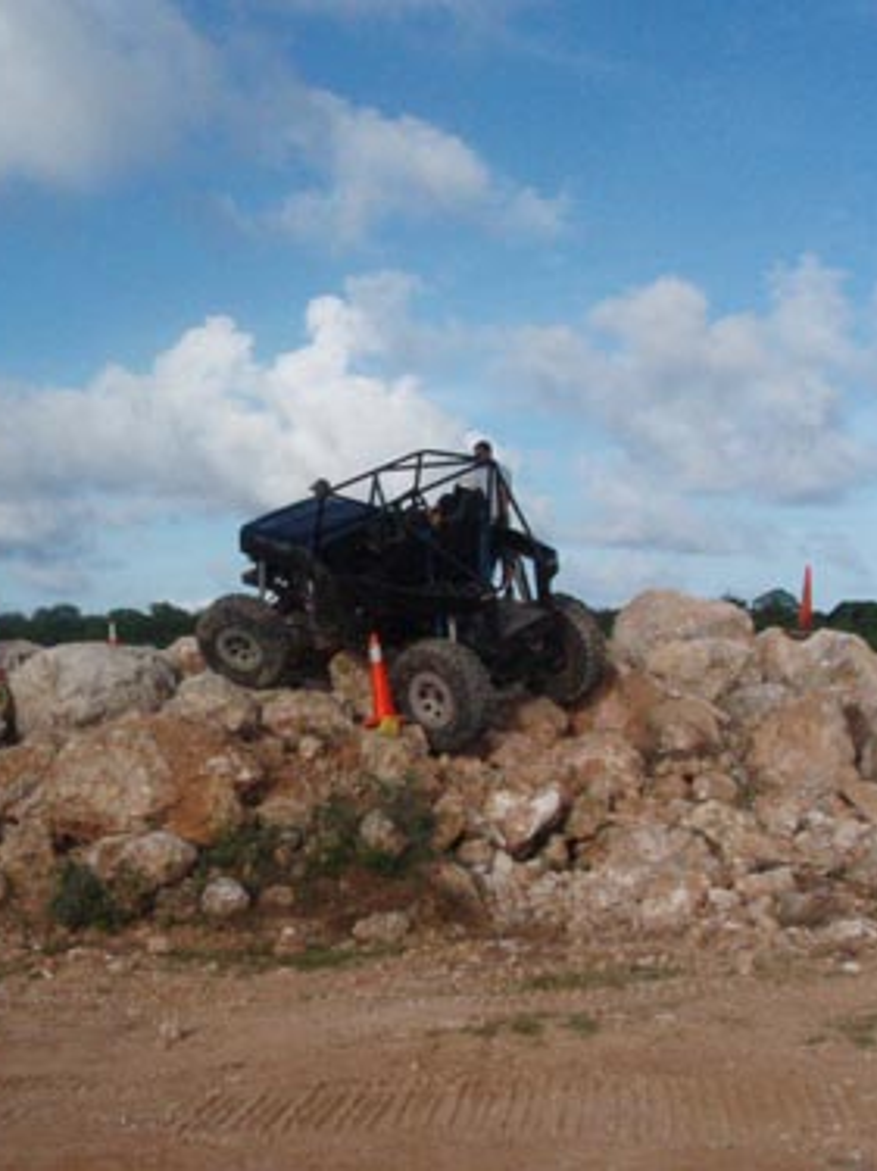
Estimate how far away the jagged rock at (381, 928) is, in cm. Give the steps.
Opposite edges: (351, 930), (411, 927)
Actual size ≈ 36.4 cm
Size in pixels = √((411 − 351)² + (930 − 927)²) = 60 px
Focal length ≈ 1570 px
Depth = focal length × actual size ÷ size in pixels = 1570 × 36.4 ÷ 60 = 952.5 cm
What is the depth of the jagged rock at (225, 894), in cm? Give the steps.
Opposite edges: (199, 898), (250, 898)
Actual size ≈ 32.5 cm
Size in pixels = 250 − 199 = 51 px
Depth = focal length × actual size ÷ size in pixels = 1570 × 32.5 ÷ 51 = 1000.5 cm
